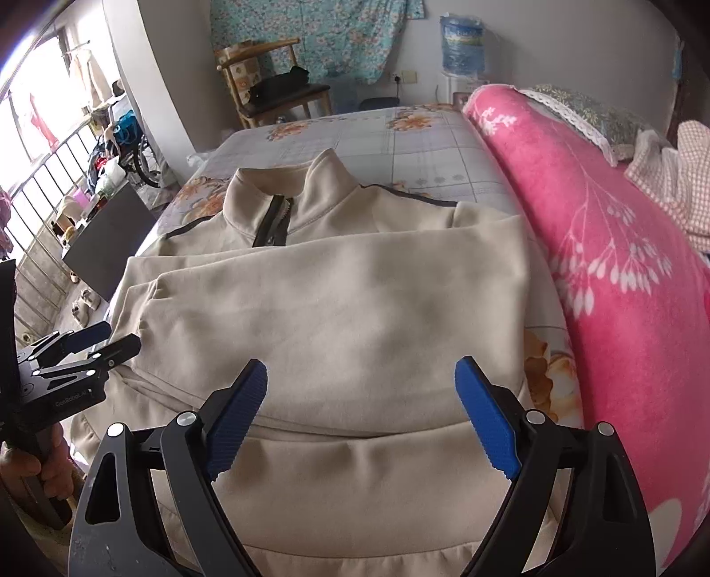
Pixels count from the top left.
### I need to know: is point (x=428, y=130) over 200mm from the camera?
yes

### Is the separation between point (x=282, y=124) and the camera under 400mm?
no

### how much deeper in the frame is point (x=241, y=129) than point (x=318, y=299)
1287mm

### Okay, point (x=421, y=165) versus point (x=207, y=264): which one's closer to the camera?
point (x=207, y=264)

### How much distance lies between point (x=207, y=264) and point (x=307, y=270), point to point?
123mm

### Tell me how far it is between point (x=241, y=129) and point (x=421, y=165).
1759mm

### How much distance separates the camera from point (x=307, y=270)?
236mm

